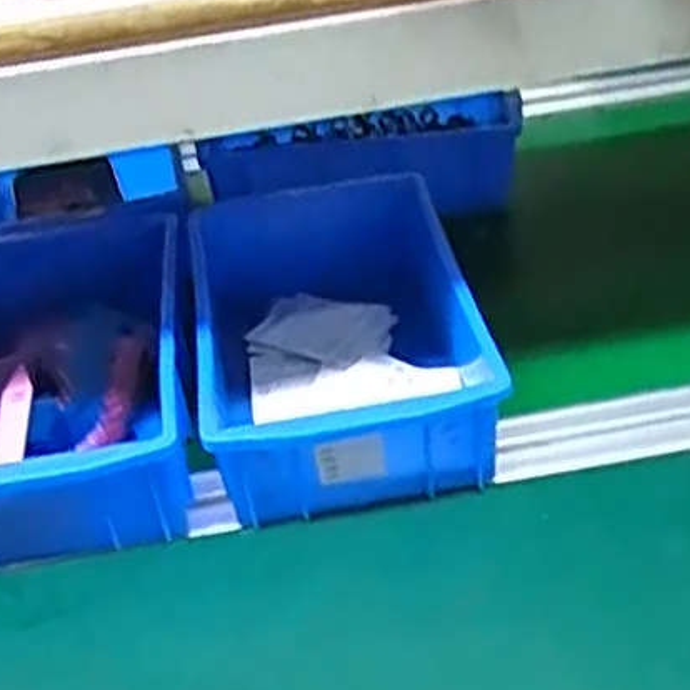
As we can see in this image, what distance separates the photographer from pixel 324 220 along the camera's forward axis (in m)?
0.591

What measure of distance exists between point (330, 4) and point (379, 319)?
0.751 feet

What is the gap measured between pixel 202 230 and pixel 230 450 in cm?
17.5

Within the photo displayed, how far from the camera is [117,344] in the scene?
22.47 inches

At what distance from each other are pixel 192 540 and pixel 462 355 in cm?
16.0

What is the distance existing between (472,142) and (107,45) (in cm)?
28.8

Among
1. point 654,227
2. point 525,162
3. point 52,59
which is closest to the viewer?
point 52,59

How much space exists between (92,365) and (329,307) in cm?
13.2

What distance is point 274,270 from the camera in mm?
587

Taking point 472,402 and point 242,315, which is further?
point 242,315

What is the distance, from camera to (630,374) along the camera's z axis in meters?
0.573

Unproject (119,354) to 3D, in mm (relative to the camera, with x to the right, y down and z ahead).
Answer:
(-118, 5, 560)

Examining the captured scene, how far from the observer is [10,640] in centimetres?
45.0

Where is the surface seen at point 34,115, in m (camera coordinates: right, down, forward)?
(-0.113, -0.083, 0.392)

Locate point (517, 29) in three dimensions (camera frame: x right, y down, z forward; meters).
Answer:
(0.066, -0.122, 0.417)

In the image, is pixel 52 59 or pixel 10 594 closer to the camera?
pixel 52 59

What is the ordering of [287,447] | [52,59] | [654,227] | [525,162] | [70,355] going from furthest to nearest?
1. [654,227]
2. [525,162]
3. [70,355]
4. [287,447]
5. [52,59]

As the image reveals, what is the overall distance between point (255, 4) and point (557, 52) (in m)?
0.126

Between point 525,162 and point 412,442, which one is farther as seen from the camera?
point 525,162

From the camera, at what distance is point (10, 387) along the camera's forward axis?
49.4 cm

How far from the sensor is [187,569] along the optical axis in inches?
18.31

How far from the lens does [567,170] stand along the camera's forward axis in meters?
0.748

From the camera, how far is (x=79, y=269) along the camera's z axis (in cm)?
59.7
